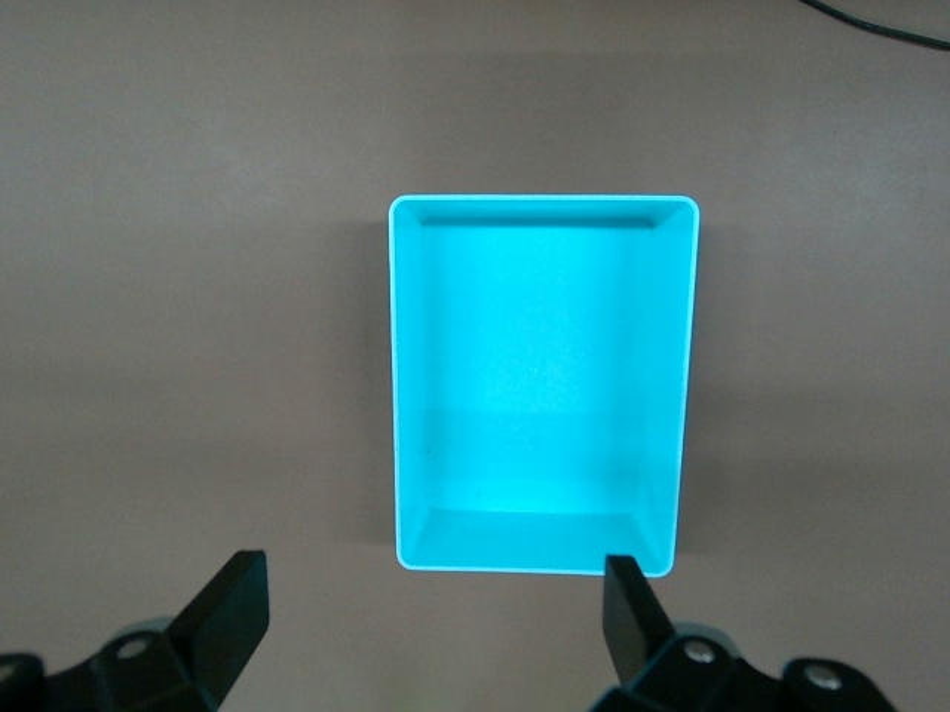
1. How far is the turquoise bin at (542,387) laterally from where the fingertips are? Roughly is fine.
Right 8 cm
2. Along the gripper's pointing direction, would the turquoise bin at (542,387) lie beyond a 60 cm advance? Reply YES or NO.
NO
